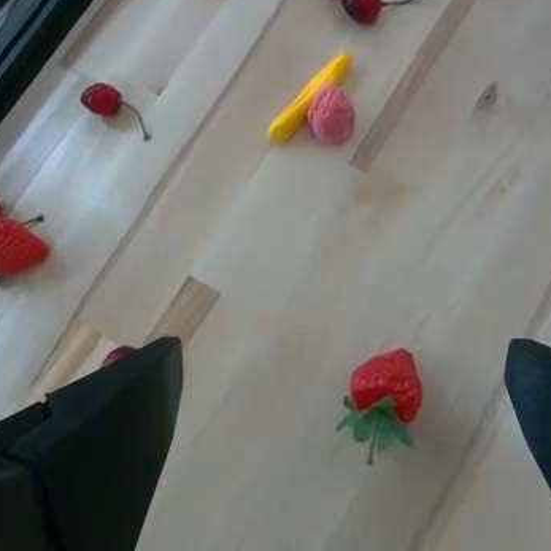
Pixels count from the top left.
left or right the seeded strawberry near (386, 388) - right
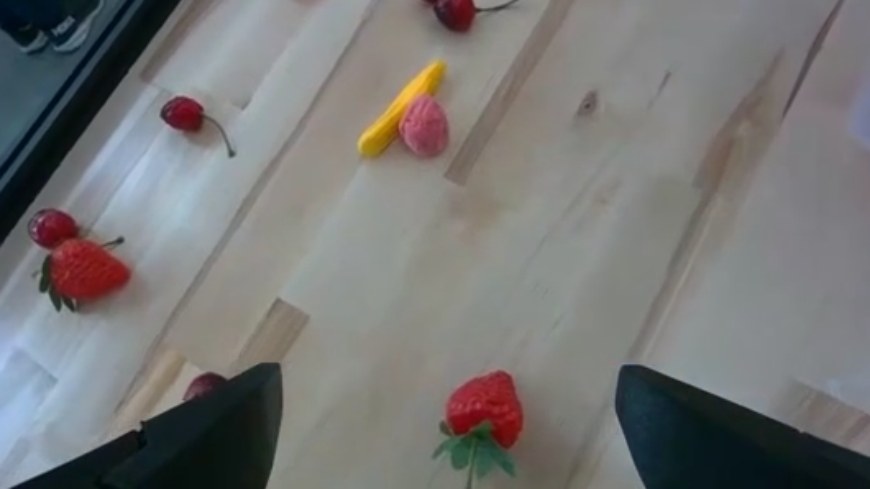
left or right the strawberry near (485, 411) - right
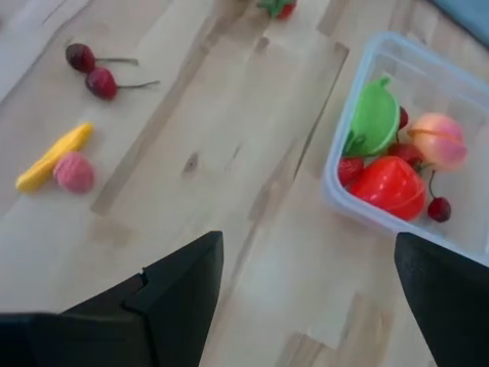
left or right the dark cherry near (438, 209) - right
